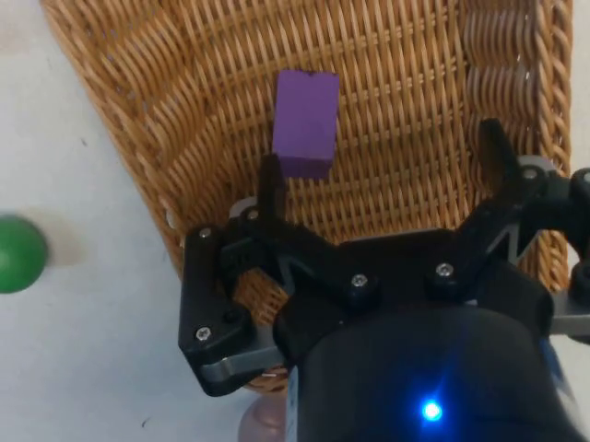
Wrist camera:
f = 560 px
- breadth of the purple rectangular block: 3.0 centimeters
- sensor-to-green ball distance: 31.4 centimeters
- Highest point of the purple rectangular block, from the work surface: 4.1 centimeters
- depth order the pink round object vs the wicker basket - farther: the pink round object
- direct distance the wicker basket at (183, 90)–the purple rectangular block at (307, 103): 5.8 centimeters
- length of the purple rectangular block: 5.3 centimeters
